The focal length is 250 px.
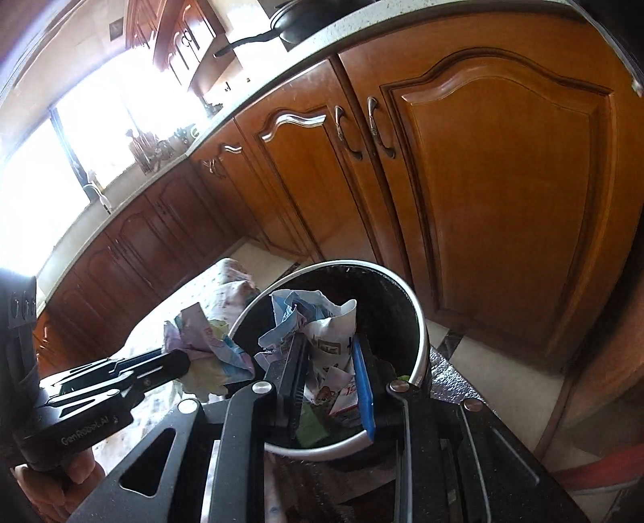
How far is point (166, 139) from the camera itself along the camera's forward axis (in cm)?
132.7

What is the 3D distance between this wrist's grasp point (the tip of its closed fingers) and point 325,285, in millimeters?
155

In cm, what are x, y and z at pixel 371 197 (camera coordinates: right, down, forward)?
(8.8, -15.8, 47.7)

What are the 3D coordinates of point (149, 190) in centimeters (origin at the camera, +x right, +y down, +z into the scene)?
(-105.5, -51.2, 113.5)

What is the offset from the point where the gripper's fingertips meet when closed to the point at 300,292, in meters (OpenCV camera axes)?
(-0.017, -0.027, 0.017)

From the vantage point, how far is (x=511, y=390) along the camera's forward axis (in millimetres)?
454

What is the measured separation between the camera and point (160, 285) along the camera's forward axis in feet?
4.402

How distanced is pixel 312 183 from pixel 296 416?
23.18 inches

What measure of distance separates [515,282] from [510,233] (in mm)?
106

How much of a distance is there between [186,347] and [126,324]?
1.654 meters

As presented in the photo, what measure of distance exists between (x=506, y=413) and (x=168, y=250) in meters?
1.771

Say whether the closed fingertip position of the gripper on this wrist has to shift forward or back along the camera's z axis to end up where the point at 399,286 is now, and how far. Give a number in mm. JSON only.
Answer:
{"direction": "forward", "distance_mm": 84}

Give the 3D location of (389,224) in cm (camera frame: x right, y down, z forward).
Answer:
(13.0, -10.8, 50.0)

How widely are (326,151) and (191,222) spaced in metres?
1.247

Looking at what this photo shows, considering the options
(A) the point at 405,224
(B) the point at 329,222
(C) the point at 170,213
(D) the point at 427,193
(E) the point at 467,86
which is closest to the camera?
(E) the point at 467,86

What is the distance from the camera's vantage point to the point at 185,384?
13.9 centimetres

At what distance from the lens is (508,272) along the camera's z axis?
35.2cm

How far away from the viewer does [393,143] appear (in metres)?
0.346

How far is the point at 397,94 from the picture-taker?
0.906 ft

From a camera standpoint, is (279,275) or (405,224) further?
(279,275)

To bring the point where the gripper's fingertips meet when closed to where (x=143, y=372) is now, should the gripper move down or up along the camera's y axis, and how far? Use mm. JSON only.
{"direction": "down", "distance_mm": 23}

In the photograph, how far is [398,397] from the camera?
73 mm

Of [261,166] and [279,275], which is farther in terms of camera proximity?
[279,275]

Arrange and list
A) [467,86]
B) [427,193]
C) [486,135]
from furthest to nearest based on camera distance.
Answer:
[427,193] → [486,135] → [467,86]

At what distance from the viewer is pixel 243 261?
148.6 centimetres

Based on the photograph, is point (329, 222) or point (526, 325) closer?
point (526, 325)

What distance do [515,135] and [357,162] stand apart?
0.290m
